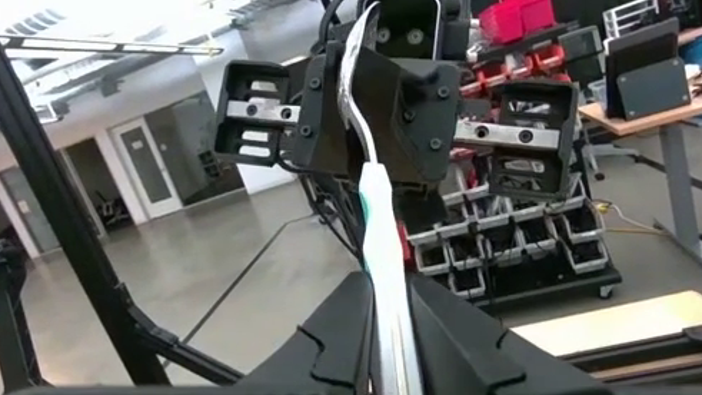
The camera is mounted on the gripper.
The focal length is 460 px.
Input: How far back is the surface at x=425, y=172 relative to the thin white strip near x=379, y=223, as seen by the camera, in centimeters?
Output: 11 cm
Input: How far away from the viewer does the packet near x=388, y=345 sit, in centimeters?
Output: 9 cm
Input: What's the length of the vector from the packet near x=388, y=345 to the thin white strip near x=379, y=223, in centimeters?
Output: 3 cm
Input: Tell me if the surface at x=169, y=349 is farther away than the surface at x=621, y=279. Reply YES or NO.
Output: NO
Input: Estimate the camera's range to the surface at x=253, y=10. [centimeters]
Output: 525 cm
